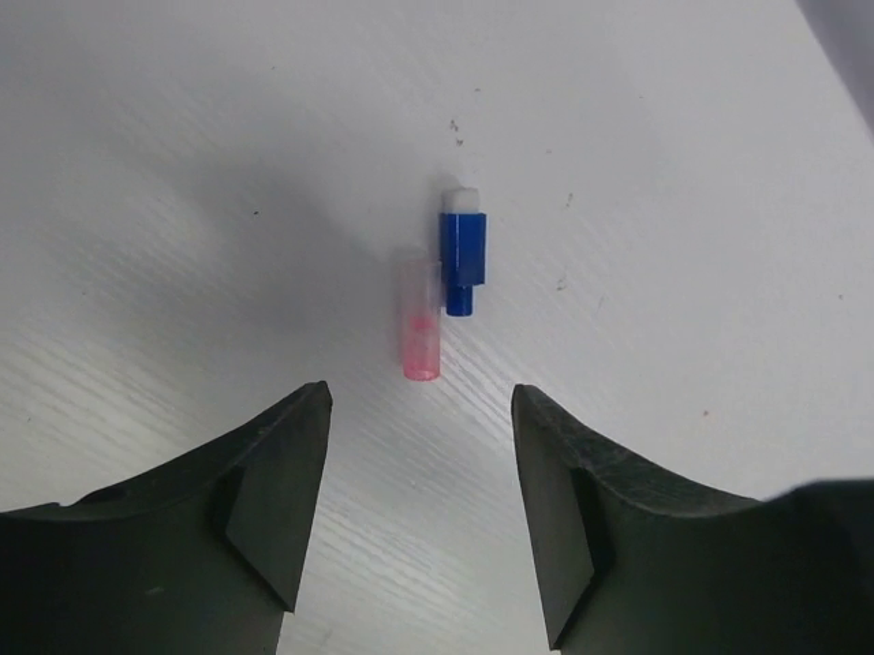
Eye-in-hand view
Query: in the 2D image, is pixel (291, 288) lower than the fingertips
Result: No.
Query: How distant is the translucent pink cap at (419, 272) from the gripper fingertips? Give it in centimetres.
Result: The gap is 4.6 centimetres.
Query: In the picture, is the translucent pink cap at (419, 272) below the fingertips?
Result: No.
